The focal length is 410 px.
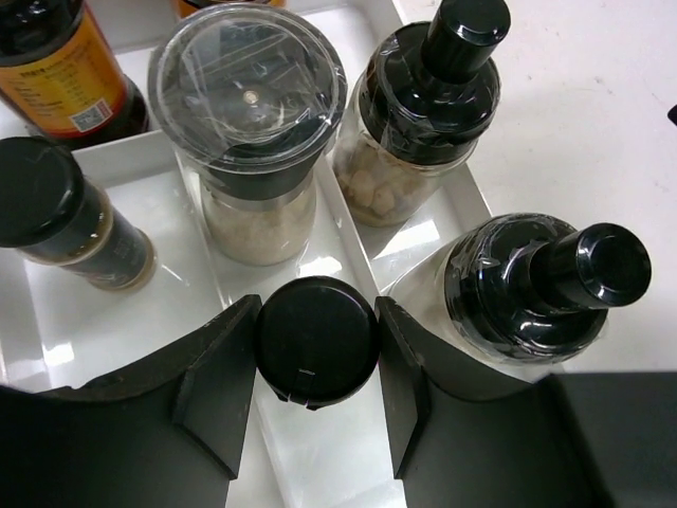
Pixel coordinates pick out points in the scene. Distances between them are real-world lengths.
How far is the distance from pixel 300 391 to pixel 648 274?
107mm

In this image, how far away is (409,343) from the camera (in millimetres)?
97

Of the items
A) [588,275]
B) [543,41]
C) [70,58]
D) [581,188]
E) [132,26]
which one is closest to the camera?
[588,275]

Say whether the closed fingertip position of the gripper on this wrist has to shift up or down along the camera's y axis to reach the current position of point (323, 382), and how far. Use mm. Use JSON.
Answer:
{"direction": "down", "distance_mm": 21}

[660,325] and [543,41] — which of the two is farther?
[543,41]

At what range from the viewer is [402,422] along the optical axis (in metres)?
0.093

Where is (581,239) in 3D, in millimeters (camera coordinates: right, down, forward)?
(73, -6, 118)

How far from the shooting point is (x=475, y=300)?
0.149 m

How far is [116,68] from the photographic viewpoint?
0.207 meters

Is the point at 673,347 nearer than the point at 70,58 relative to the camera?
No

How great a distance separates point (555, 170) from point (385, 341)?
250 millimetres

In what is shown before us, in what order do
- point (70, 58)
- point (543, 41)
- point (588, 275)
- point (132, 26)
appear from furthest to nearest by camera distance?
point (543, 41)
point (132, 26)
point (70, 58)
point (588, 275)

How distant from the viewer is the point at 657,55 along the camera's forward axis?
0.345 metres

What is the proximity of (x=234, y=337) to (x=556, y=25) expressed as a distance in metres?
0.378

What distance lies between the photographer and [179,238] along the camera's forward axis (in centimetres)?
24.8

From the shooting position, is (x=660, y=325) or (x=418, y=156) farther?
(x=660, y=325)

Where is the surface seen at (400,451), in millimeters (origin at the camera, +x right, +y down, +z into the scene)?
(16, 44, 95)

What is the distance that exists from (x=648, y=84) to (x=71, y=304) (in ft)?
1.490

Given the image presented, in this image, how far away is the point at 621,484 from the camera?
0.092 ft

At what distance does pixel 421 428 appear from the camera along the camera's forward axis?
0.238 feet

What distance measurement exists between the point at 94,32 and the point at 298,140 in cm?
12.7

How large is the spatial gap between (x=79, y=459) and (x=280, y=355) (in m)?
0.077

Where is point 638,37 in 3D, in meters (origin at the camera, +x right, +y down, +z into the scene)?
(0.261, -0.189, 0.347)

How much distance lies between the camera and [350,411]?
9.27 inches

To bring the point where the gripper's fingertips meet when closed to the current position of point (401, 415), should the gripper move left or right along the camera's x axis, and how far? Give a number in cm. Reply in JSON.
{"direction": "right", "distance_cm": 2.1}

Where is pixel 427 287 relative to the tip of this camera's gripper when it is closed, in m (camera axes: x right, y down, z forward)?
(0.049, -0.004, 0.038)

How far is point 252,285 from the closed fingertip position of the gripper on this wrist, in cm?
10.4
